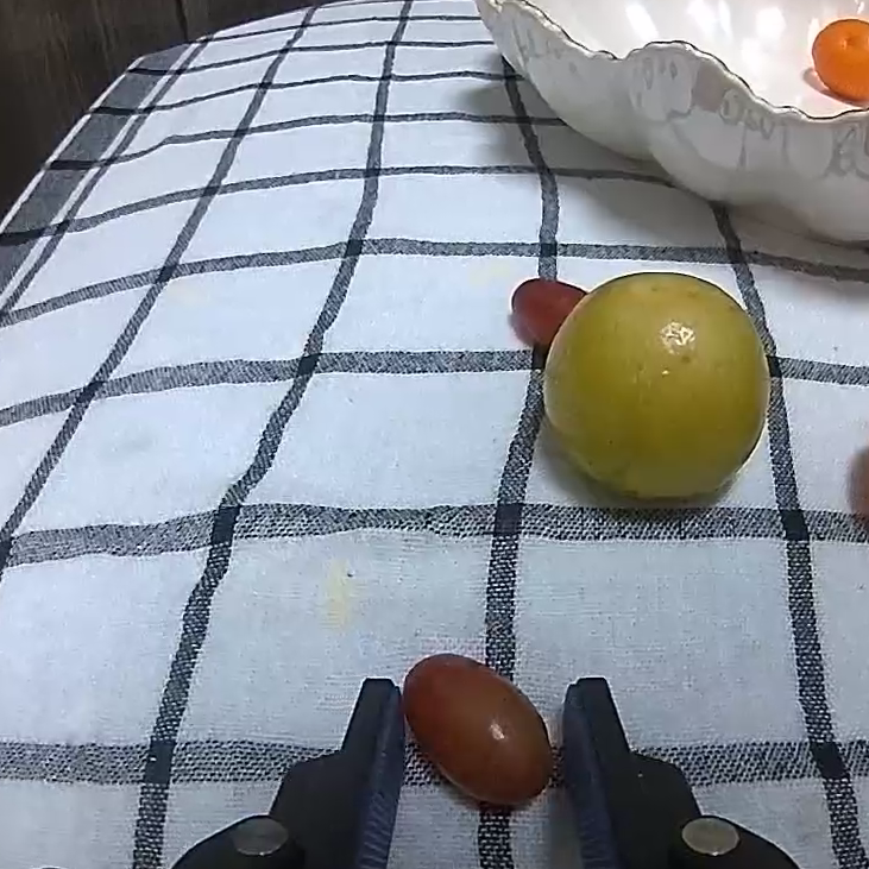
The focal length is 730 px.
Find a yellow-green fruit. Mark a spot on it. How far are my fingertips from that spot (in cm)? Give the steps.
Where the fingertips would meet: at (480, 706), depth ~ 13.1 cm
Yellow-green fruit: at (659, 369), depth ~ 13.2 cm
Ahead = object depth - fingertip depth = 13.2 - 13.1 = 0.1 cm
Right of the fingertips ~ 3.3 cm
Down from the fingertips ~ -6.2 cm
Straight-line distance = sqrt(ahead**2 + right**2 + down**2) = sqrt(0.1**2 + 3.3**2 + (-6.2)**2) = 7.0 cm
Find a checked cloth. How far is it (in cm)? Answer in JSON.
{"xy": [209, 454], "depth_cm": 16.4}
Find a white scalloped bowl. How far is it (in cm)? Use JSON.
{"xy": [672, 52], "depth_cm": 16.1}
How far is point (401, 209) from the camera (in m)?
0.229
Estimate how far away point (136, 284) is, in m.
0.206
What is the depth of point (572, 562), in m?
0.147
